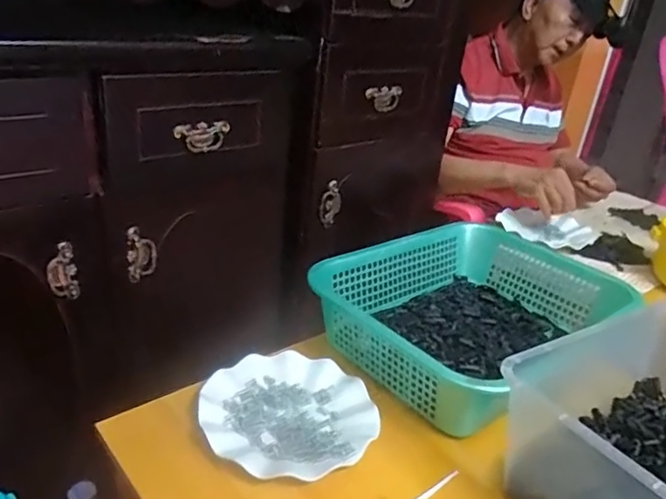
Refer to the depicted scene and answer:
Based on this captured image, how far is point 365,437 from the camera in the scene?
0.567 m

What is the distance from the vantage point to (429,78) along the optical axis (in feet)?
3.469

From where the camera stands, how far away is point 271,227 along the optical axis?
1.007 metres

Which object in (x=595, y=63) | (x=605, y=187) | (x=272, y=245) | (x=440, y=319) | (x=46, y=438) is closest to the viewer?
(x=440, y=319)

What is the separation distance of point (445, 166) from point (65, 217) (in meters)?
0.779

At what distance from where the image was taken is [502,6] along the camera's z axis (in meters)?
1.575

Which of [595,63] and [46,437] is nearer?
[46,437]

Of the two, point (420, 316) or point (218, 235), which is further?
point (218, 235)

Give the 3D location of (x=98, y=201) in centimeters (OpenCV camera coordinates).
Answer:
(-32.8, -6.6, 77.6)

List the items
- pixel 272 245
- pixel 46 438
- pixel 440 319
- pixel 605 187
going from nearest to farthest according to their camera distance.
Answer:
pixel 440 319 < pixel 46 438 < pixel 272 245 < pixel 605 187

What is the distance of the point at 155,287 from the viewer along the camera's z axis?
0.963 meters

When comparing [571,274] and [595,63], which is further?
[595,63]

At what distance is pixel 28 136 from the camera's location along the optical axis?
26.07 inches

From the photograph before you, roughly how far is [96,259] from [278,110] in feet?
1.203

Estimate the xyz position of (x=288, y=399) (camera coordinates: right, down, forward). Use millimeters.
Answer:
(-50, 169, 631)

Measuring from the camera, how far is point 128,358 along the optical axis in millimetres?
1011

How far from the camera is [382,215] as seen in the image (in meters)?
1.135

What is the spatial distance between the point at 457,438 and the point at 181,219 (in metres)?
0.531

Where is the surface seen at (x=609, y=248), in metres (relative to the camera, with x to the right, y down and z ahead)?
(0.528, -0.002, 1.088)

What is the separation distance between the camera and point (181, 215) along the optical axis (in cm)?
88.1

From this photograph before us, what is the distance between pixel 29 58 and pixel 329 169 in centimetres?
50.8

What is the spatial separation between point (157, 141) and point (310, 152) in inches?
10.91

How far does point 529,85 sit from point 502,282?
735 millimetres
